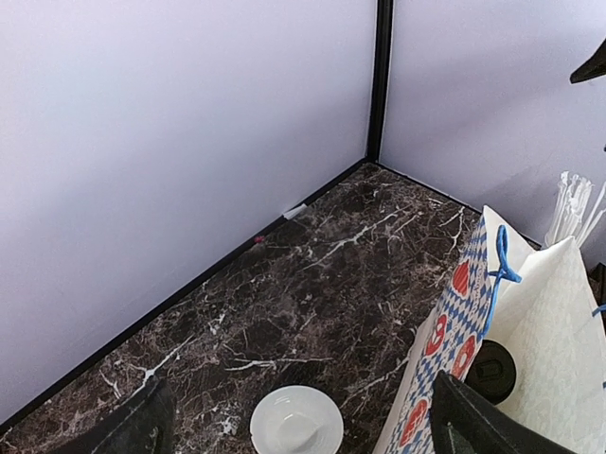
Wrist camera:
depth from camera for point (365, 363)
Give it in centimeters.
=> 47.4
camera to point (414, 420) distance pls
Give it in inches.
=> 9.8
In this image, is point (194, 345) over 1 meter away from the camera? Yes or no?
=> no
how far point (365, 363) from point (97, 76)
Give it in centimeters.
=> 56.1
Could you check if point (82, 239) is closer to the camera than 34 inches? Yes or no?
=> yes
